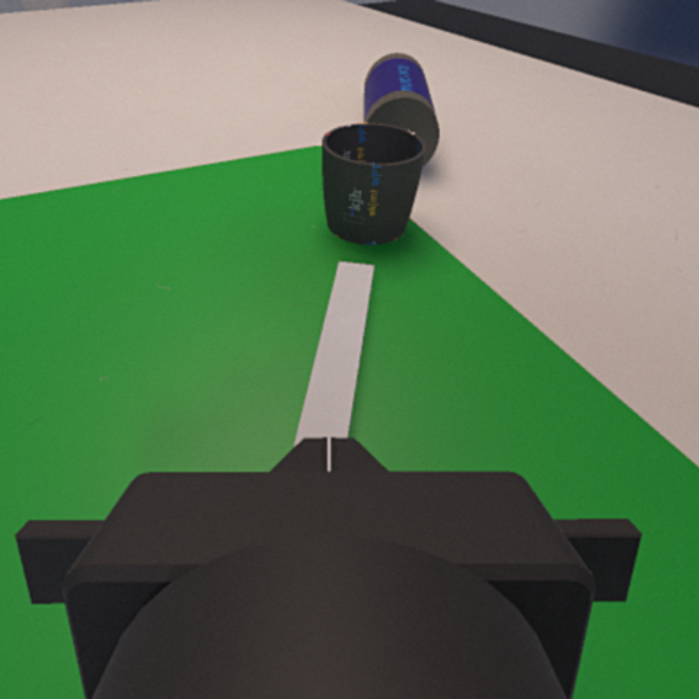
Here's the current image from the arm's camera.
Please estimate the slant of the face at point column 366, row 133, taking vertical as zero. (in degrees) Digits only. 1
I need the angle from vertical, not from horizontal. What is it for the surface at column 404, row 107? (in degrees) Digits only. 0
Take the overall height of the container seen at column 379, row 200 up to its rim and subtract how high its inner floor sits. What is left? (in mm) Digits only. 50
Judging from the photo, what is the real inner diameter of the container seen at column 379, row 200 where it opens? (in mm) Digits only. 56
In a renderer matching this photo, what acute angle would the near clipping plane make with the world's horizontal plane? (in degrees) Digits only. 45
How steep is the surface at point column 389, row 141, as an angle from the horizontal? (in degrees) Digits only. 89
